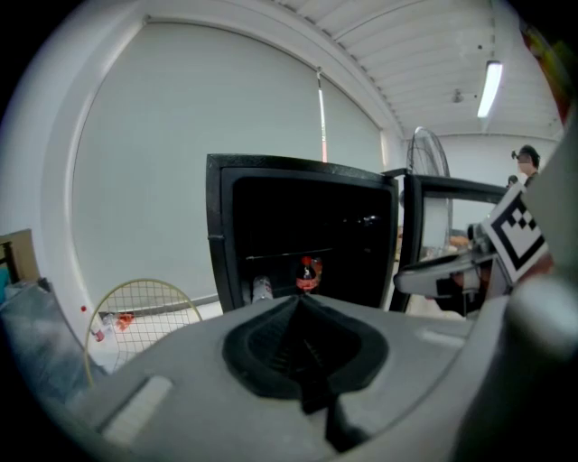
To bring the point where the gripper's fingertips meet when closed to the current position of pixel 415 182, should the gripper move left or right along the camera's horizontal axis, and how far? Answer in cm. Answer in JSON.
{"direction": "right", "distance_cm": 22.9}

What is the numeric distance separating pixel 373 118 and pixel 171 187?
2.600 metres

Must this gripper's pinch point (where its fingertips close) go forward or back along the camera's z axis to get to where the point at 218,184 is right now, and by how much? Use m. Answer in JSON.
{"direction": "forward", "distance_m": 0.049}

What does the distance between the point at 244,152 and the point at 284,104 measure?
0.537 metres

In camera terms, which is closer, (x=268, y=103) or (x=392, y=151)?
(x=268, y=103)

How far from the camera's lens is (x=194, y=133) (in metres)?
0.533

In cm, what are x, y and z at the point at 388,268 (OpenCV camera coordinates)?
(22.4, 9.3, 28.1)

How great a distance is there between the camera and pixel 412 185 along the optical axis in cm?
21.2

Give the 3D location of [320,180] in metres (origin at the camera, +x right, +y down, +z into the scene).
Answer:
(0.039, -0.076, 0.203)

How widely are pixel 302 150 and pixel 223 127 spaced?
56.2 centimetres

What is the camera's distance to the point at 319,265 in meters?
0.509

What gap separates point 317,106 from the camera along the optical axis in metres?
0.975

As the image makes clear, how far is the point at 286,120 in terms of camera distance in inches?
32.67

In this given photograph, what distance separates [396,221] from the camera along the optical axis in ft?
0.888

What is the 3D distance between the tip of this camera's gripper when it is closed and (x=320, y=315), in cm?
3.1

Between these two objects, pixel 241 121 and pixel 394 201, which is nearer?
pixel 394 201

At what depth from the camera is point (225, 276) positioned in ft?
0.573

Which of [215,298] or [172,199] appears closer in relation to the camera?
[172,199]

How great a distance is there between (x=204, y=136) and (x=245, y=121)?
265mm

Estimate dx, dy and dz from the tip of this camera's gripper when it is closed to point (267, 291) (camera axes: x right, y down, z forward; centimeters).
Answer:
(-9.0, 13.8, 28.0)

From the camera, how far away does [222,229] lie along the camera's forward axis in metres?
0.167

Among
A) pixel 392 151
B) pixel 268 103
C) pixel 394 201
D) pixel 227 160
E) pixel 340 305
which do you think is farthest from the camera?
pixel 392 151

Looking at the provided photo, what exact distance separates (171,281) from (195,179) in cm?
57.1

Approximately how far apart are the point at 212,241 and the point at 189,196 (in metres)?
0.628

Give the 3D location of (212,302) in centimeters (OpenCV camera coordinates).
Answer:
(-52.3, 46.9, 73.2)

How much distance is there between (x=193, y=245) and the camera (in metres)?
0.628

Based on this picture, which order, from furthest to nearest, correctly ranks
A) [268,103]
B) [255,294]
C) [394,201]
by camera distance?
[268,103] → [255,294] → [394,201]
